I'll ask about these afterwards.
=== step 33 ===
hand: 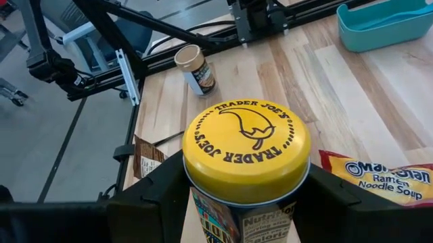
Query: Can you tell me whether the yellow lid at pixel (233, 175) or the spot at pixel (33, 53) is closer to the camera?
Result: The yellow lid at pixel (233, 175)
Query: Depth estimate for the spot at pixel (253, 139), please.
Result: 7.6cm
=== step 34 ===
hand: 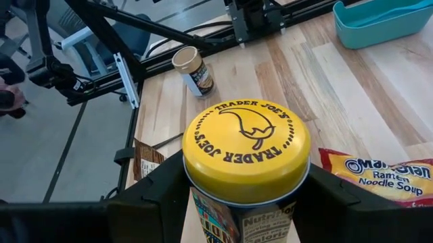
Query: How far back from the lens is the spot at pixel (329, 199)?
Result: 6.4cm
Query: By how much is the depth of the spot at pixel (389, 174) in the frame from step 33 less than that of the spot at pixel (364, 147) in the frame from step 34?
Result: 8.2cm
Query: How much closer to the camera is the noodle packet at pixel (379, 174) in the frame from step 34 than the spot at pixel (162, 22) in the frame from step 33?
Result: 27.7cm
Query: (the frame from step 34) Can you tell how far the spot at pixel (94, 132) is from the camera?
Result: 198.7cm
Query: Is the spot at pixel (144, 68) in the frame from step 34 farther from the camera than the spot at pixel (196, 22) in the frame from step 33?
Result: No
